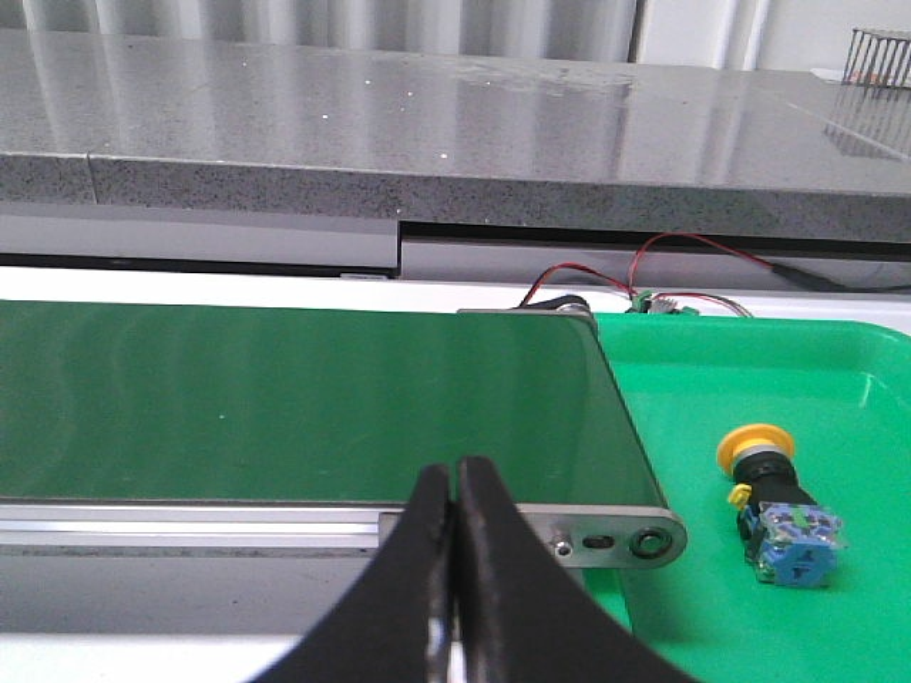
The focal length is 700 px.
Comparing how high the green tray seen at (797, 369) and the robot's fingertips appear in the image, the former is higher.
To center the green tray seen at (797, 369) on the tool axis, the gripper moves 22.6 centimeters right and 12.2 centimeters down.
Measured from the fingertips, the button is 25.6 centimeters away.
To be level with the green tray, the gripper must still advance 33.5 centimeters.
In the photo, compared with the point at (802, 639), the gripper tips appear higher.
